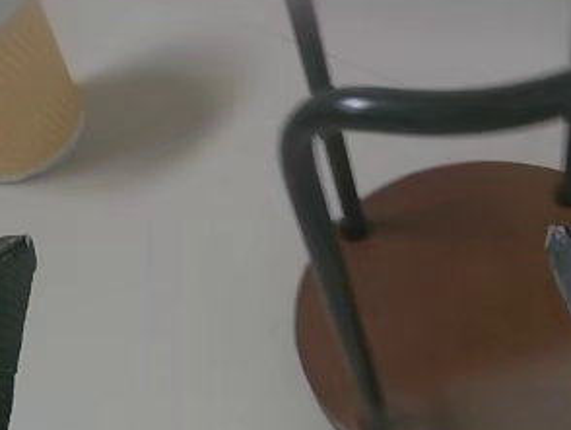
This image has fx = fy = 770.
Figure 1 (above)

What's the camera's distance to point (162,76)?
Approximately 33.3 centimeters
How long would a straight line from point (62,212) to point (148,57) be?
Approximately 9.0 centimeters
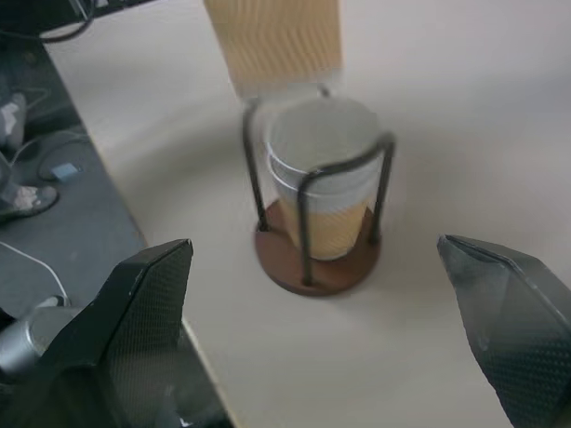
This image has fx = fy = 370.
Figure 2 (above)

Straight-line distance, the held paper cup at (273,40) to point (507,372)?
Approximately 18.3 centimeters
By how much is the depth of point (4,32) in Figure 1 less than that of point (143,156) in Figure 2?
12.3 centimeters
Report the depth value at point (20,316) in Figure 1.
Approximately 9.5 centimeters
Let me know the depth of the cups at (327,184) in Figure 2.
Approximately 20.4 centimeters
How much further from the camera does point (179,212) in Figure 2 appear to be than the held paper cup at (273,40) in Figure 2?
Approximately 14.2 centimeters
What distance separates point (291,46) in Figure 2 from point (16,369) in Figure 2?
Approximately 42.1 centimeters
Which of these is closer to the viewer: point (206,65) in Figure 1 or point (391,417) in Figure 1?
Point (391,417) in Figure 1
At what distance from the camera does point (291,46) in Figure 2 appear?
Approximately 20.0 centimeters
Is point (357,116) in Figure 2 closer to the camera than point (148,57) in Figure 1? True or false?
True
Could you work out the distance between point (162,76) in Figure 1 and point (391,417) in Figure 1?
Approximately 19.3 centimeters
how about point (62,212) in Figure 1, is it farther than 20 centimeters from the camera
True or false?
True
